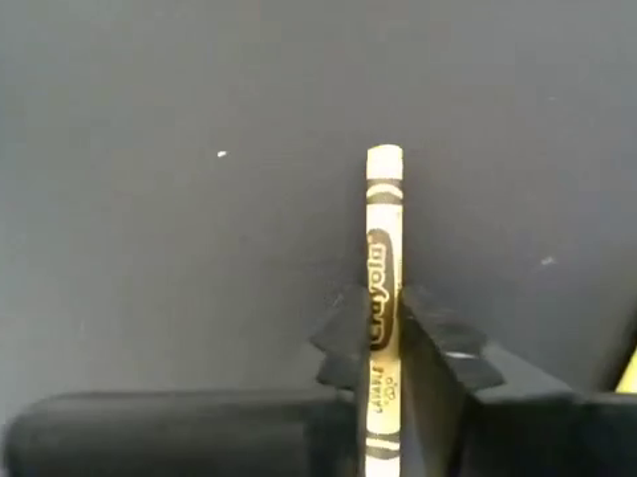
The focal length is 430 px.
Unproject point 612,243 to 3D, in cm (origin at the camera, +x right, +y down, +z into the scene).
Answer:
(6.9, 0.1, 9.7)

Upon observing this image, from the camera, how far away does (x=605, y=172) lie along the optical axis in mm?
97

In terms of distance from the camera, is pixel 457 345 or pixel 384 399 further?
pixel 384 399

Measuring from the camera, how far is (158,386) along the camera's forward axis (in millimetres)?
113

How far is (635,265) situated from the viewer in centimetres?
9.6

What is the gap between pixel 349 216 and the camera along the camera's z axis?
10.6cm

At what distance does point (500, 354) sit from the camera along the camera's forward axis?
69 mm

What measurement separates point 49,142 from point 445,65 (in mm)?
103

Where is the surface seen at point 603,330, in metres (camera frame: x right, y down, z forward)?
(0.067, 0.022, 0.097)

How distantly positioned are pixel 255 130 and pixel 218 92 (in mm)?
14

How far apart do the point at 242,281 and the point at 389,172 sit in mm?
45

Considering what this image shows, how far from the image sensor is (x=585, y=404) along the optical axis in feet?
0.118

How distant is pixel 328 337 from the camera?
0.077 m

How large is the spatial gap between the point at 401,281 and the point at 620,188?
2.20 inches

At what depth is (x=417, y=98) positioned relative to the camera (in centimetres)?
10.3

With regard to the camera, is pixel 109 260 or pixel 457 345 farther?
pixel 109 260

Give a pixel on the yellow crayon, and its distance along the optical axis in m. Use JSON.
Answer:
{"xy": [380, 277], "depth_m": 0.098}
